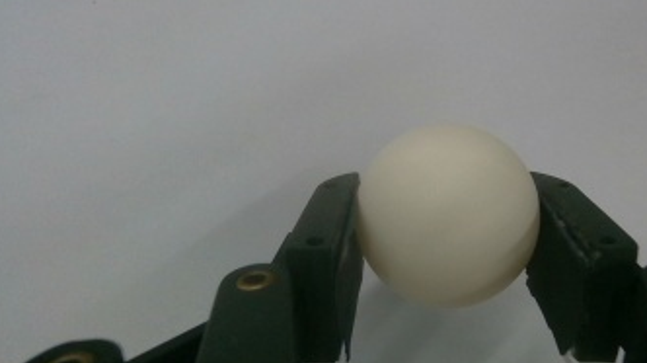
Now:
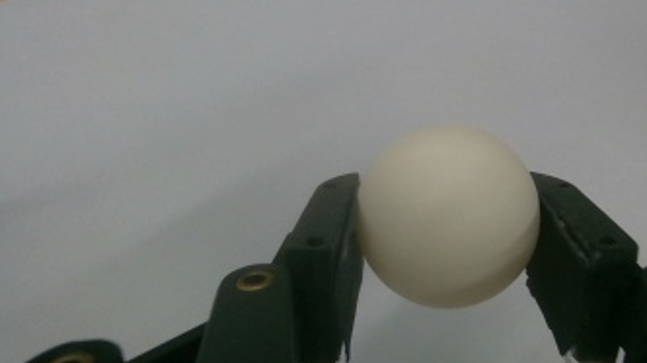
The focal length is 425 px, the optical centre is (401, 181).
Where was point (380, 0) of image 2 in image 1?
[251, 13]
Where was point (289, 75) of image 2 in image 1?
[95, 137]
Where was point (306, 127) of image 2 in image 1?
[105, 220]
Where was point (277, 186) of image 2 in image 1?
[34, 331]
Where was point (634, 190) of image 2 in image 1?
hidden
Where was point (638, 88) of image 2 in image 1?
[616, 100]
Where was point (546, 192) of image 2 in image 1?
on the gripper
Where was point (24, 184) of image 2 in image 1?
out of view
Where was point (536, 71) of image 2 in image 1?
[470, 90]
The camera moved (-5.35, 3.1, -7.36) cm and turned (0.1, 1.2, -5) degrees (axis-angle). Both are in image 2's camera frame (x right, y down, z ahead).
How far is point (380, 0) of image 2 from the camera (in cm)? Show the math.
Match in image 1: (251, 13)
Lens distortion: small
Without the rotation = (251, 13) rotated by (-0.1, -1.2, 5) degrees = (256, 0)
Parallax in x = 256 - 380 = -124 px
Pixels from centre = 256 - 401 = -145 px
Depth = (focal length * move right - pixels from centre * move ahead) / parallax = (425 * (-5.35) - (-145) * (-7.36)) / (-124) = (-2273.75 - 1067.2) / (-124) = -3340.95 / (-124) = 26.9 cm
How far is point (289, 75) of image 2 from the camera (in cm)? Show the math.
Match in image 1: (95, 137)
Lens distortion: small
Without the rotation = (95, 137) rotated by (-0.1, -1.2, 5) degrees = (86, 110)
Parallax in x = 86 - 289 = -203 px
Pixels from centre = 86 - 401 = -315 px
Depth = (focal length * move right - pixels from centre * move ahead) / parallax = (425 * (-5.35) - (-315) * (-7.36)) / (-203) = (-2273.75 - 2318.4) / (-203) = -4592.15 / (-203) = 22.6 cm
